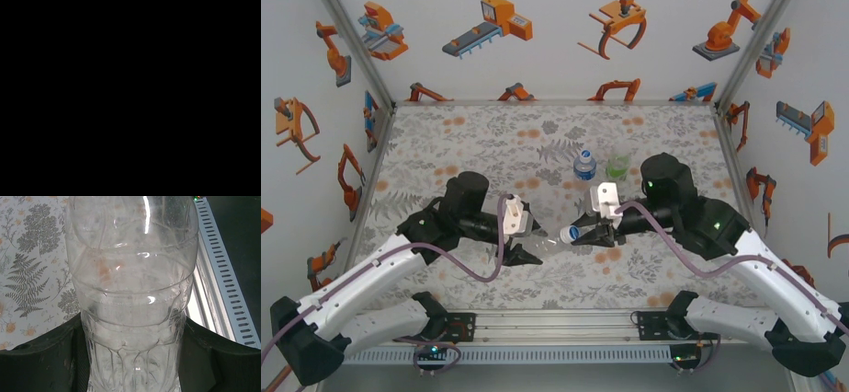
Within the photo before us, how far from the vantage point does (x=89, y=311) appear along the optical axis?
0.09 metres

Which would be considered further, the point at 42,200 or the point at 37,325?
the point at 42,200

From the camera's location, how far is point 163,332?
93 mm

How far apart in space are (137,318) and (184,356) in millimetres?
45

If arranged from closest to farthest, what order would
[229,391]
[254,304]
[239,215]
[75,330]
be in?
[229,391] < [75,330] < [254,304] < [239,215]

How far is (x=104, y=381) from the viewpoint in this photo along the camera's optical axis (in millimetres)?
111

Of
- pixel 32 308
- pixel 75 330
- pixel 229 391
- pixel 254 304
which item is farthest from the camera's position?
pixel 32 308

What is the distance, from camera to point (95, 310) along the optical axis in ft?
0.29

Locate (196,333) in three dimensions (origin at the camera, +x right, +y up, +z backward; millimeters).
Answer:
(32, -19, -92)

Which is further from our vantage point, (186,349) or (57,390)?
(186,349)

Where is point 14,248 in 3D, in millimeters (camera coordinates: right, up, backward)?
(-272, 106, -443)

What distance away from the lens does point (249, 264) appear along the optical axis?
0.39 metres

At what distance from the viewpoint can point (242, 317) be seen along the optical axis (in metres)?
0.35

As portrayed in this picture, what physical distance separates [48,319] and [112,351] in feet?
1.07

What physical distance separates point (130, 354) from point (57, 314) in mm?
326

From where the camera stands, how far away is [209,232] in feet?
1.37

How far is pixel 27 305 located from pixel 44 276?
7.1 centimetres

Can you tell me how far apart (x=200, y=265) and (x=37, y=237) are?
0.38 metres

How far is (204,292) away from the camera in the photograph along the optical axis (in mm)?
375

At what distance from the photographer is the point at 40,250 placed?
436 mm

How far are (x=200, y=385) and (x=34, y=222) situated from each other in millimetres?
516

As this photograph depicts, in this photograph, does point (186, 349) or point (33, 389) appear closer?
point (33, 389)

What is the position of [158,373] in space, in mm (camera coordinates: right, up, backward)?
(15, -43, -104)
